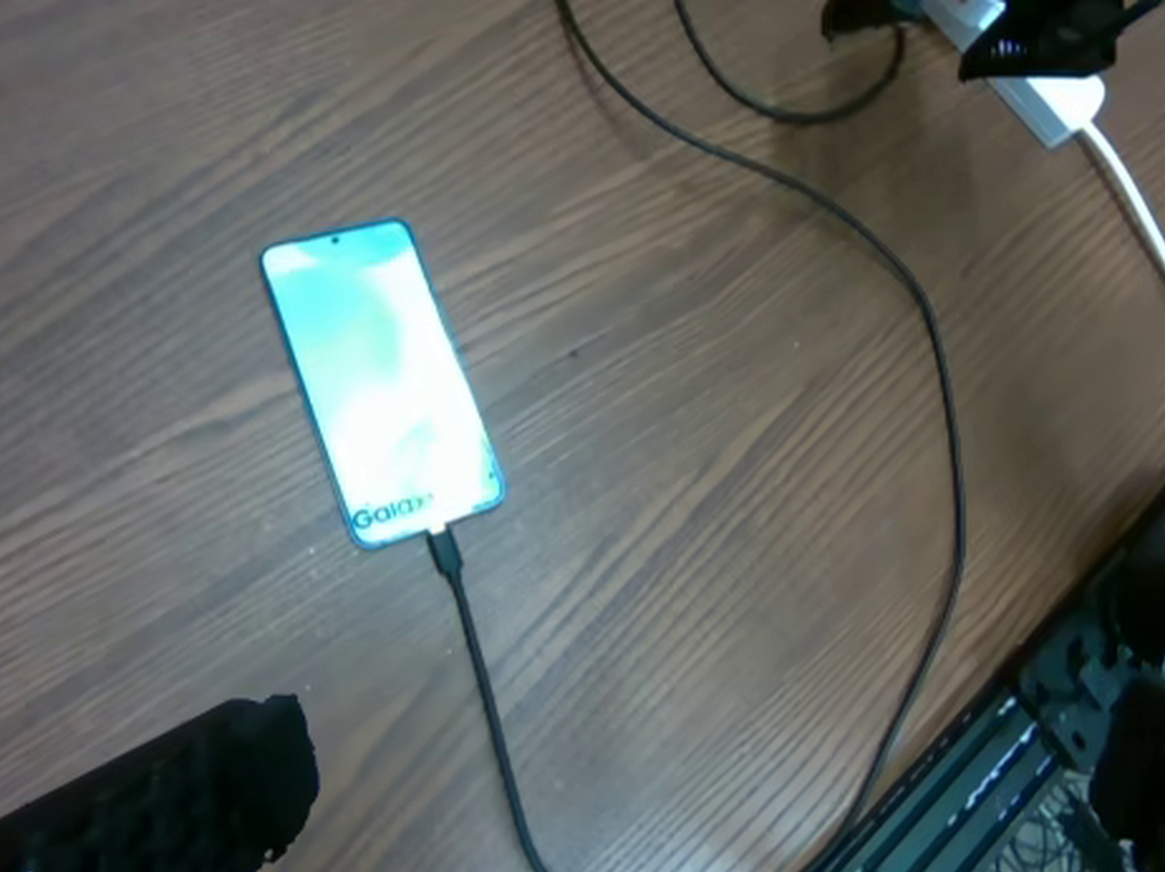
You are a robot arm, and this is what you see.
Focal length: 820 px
Prompt: If you average the pixel positions of the phone and the socket, is the result to the left or right of the socket?
A) left
B) right
Response: A) left

Prompt: To bring the camera into contact with one of the charger or the socket, which needs less travel?
A) the socket
B) the charger
Response: B) the charger

Prompt: If you edit the photo so the phone and the socket trade places, would the socket then be on the left or right of the phone?
A) left
B) right
Response: A) left

Prompt: Would a depth camera at this viewpoint give the charger a lesser depth reading than the socket?
A) no
B) yes
Response: B) yes

Prompt: Suppose the image is mirrored top-to-bottom; is the phone then positioned higher in it than the socket?
A) no
B) yes
Response: B) yes

